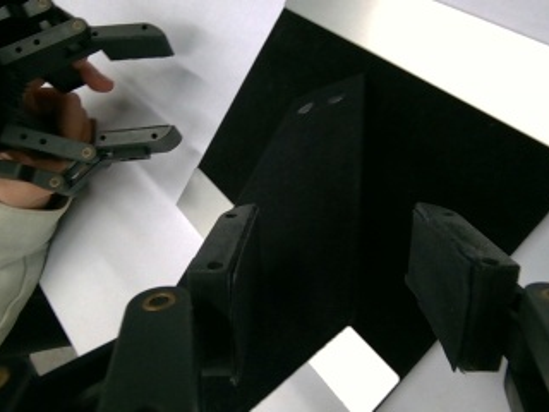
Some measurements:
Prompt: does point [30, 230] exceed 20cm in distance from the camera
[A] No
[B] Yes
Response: B

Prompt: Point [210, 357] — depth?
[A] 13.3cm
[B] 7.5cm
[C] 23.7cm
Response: B

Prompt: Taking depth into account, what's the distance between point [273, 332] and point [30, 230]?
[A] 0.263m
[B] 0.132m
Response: A

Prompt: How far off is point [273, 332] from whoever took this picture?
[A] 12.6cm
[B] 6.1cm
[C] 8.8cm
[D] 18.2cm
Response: C

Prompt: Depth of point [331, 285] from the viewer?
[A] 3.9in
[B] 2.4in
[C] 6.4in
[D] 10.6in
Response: A

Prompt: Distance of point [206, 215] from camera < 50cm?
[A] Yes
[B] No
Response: A

